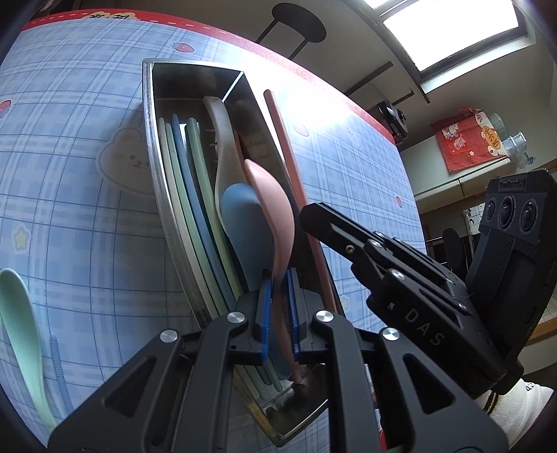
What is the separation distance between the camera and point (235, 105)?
0.173 metres

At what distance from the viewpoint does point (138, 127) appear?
127mm

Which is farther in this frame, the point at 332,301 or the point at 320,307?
the point at 332,301

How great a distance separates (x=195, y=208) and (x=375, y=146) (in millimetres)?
392

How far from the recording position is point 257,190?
0.380ft

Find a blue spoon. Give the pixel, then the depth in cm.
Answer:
(244, 222), 13.3 cm

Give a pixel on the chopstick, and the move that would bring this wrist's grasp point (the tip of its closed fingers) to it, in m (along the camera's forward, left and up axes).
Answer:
(288, 167), offset (0.017, -0.007, 0.074)

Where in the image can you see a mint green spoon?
(20, 335)

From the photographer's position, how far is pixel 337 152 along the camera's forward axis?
281 mm

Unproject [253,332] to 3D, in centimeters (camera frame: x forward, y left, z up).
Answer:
(7.4, 1.0, -4.1)

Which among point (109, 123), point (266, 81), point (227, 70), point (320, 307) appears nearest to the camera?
point (320, 307)

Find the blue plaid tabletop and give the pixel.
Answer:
(69, 225)

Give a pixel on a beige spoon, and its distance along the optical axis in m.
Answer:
(220, 139), 0.147 m

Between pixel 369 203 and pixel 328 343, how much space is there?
269 millimetres

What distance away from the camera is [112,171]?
11.1 cm

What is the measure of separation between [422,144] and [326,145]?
1.703 meters

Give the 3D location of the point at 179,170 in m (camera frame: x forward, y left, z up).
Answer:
(0.138, 0.070, 0.037)

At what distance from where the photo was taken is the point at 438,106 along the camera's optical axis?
1.155m

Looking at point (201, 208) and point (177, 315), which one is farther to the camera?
point (201, 208)

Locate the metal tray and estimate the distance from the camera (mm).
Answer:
(153,146), 95 mm

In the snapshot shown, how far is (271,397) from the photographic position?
125 mm

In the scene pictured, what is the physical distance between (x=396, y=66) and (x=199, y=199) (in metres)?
1.417

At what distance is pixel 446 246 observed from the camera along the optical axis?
1013mm
